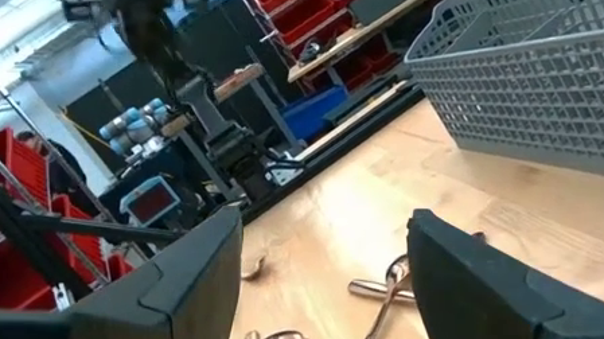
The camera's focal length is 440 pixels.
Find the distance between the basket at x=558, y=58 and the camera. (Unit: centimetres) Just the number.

31.7

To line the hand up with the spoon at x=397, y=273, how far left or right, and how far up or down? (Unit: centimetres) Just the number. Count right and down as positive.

[9.0, 18.8]

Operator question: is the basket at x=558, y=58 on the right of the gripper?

yes

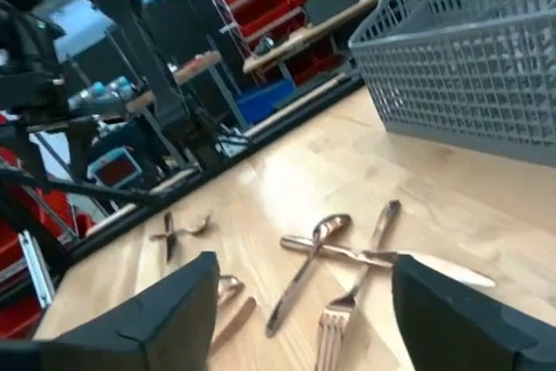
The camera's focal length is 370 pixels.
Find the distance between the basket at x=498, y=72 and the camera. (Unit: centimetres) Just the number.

29.8

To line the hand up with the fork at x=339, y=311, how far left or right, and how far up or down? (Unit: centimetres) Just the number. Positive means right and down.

[3.9, 11.5]

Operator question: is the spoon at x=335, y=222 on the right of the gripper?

yes

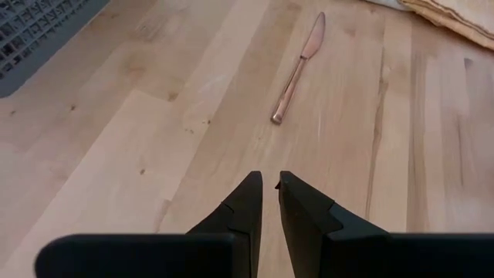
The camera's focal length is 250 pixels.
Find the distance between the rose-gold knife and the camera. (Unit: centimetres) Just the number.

36.7

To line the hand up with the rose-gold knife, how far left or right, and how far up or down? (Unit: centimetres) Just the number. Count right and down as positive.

[8.5, -6.8]

